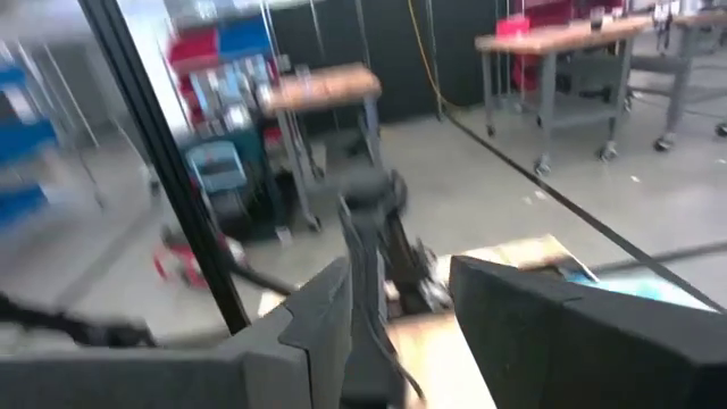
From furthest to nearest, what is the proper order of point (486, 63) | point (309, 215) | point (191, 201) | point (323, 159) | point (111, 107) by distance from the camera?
1. point (111, 107)
2. point (486, 63)
3. point (323, 159)
4. point (309, 215)
5. point (191, 201)

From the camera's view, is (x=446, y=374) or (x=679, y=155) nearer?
(x=446, y=374)

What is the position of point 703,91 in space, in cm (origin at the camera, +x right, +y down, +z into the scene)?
(262.6, -89.7, 283.1)

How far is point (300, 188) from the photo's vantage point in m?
2.59

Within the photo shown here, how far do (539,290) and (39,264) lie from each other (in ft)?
13.33

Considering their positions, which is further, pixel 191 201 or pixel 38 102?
pixel 38 102

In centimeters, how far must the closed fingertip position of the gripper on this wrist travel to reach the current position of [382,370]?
34.8

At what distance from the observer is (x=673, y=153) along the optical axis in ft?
9.25

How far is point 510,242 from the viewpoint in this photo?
7.309 ft

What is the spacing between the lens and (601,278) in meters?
1.82

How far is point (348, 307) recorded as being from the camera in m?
0.09

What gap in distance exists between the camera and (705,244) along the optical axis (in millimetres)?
1894

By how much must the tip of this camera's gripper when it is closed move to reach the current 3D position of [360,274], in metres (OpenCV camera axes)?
(-0.016, 0.062, 0.334)

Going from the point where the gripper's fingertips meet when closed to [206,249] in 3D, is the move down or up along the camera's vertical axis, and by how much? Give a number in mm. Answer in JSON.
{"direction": "down", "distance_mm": 58}

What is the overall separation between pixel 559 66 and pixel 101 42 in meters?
3.75

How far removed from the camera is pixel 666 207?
2.24 meters

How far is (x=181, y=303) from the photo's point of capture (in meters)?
2.23

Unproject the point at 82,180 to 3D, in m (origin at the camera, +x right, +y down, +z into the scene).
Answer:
(-3.433, -0.327, 4.421)

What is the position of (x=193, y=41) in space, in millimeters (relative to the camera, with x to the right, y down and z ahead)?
(-1794, -1731, 3818)

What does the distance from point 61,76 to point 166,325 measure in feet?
11.38

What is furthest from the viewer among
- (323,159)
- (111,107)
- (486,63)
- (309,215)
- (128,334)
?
(111,107)

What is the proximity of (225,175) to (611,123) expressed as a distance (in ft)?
9.81

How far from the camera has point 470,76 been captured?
454.8 cm

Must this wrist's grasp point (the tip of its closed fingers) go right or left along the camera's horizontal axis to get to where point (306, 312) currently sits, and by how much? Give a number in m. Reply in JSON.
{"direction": "left", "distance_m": 0.022}

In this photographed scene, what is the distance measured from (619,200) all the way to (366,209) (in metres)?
2.53

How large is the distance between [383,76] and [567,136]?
221.2cm

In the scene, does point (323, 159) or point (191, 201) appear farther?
point (323, 159)
